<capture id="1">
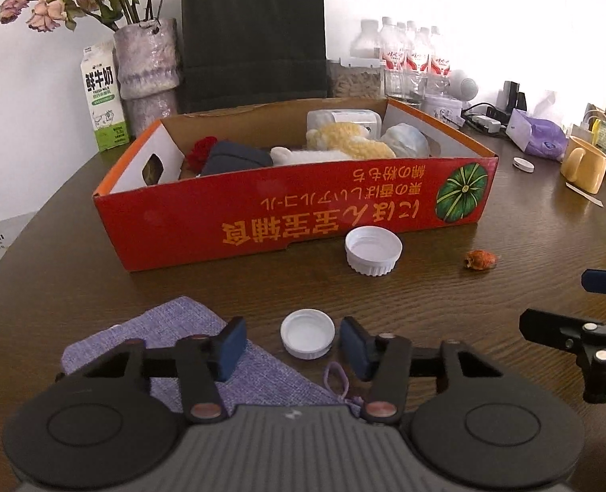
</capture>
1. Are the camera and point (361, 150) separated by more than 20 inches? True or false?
False
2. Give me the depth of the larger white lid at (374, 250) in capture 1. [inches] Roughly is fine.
8 inches
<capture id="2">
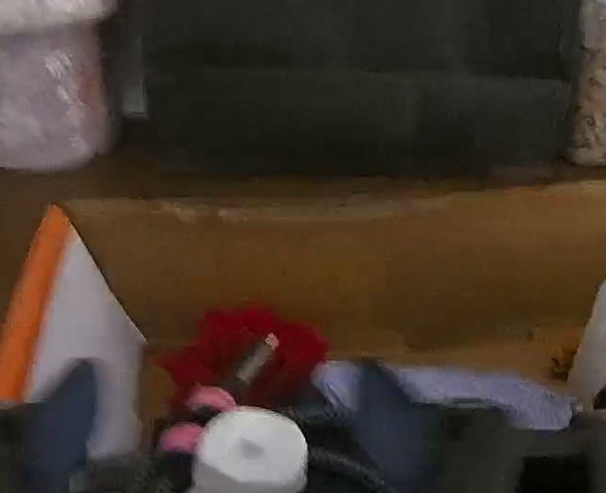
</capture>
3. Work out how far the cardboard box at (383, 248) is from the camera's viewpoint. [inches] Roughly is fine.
10 inches
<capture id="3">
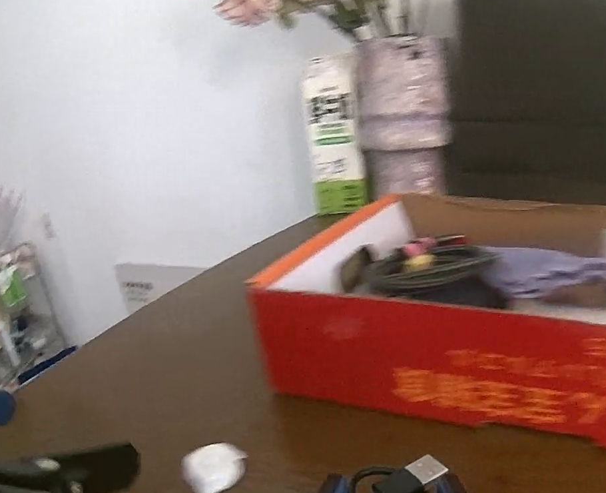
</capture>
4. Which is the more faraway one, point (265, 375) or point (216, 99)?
Point (216, 99)
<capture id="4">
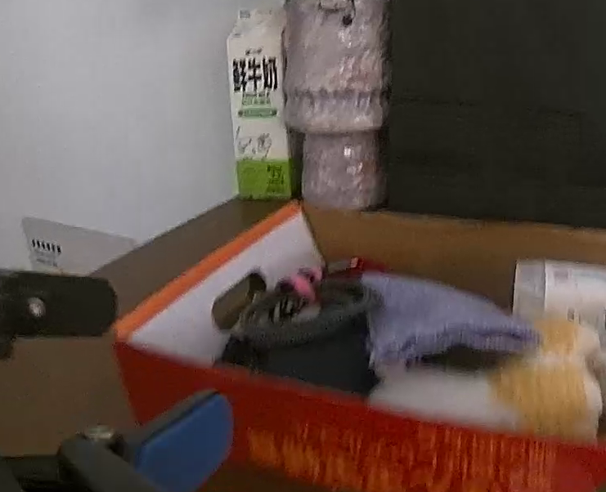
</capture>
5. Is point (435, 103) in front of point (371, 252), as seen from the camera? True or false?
False
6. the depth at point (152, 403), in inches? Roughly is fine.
13 inches
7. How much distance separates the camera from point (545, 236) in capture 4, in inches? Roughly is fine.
16 inches
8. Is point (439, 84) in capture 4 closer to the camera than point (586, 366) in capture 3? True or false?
False
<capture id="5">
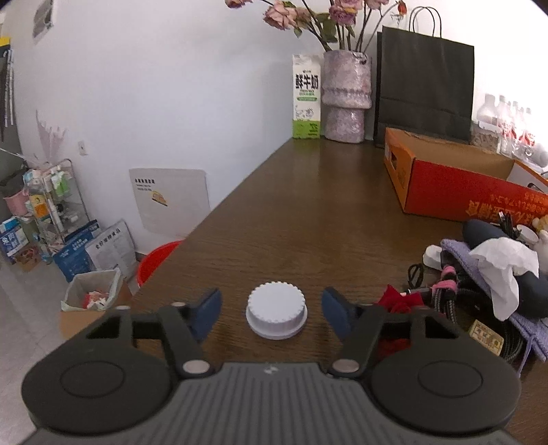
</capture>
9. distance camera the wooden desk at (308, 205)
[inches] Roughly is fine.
12 inches
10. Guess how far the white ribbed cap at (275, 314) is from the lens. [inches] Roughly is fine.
6 inches
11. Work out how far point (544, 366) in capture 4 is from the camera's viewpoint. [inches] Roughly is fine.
11 inches
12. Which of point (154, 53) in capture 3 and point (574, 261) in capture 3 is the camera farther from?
Point (154, 53) in capture 3
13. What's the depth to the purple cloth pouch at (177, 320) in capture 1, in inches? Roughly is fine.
6 inches
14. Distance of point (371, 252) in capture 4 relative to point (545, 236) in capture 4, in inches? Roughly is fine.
6 inches
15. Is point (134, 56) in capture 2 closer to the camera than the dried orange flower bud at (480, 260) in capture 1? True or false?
False
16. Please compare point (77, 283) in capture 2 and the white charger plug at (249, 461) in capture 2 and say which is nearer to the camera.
The white charger plug at (249, 461) in capture 2
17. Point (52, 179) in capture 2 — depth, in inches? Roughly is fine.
16 inches
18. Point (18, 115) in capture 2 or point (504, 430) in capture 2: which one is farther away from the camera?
Point (18, 115) in capture 2
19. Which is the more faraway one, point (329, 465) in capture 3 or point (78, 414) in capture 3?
Point (78, 414) in capture 3
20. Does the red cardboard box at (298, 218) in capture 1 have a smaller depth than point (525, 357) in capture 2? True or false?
True
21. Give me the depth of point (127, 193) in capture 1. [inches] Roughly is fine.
7 inches
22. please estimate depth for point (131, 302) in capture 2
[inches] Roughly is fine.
10 inches
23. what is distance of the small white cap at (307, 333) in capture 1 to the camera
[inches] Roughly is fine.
6 inches
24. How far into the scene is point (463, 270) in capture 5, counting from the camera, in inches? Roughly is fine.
6 inches
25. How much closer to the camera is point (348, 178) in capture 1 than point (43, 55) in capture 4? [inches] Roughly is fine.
35 inches
